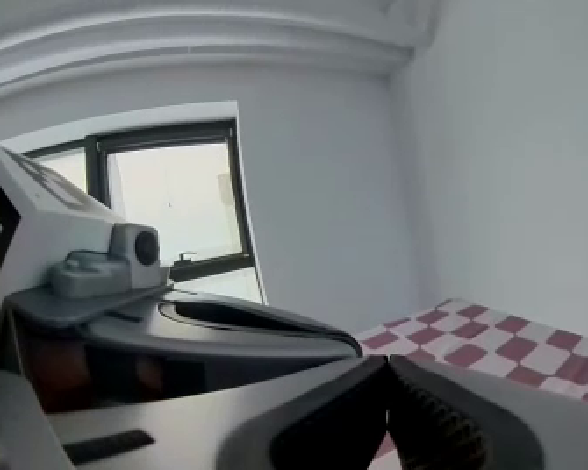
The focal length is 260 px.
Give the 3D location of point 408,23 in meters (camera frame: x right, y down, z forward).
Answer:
(0.628, -1.371, 1.300)

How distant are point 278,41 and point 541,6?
1226mm

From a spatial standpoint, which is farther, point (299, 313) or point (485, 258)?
point (299, 313)

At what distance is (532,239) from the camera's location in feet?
2.699

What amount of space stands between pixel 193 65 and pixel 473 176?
1.617 m

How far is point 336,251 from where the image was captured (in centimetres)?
158.9

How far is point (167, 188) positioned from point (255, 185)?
608 millimetres

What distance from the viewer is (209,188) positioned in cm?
174.7

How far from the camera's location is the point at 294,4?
1.024 meters

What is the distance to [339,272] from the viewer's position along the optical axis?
62.80 inches

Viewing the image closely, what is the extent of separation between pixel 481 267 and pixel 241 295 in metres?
1.503

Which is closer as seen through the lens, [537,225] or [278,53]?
[537,225]

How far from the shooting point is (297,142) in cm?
153.1

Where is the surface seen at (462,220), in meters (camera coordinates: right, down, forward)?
(0.891, -0.077, 1.221)

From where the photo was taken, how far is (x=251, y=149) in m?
1.485

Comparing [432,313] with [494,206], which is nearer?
[432,313]

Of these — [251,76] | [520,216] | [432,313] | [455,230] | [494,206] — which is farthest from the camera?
[251,76]

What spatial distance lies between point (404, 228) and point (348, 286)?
55.8 centimetres

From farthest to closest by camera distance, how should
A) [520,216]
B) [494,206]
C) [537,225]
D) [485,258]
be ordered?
[485,258] → [494,206] → [520,216] → [537,225]

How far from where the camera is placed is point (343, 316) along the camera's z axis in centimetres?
160.5

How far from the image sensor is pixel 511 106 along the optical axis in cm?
79.4

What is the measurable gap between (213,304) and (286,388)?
78 millimetres

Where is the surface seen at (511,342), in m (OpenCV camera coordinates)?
(0.443, 0.246, 0.415)
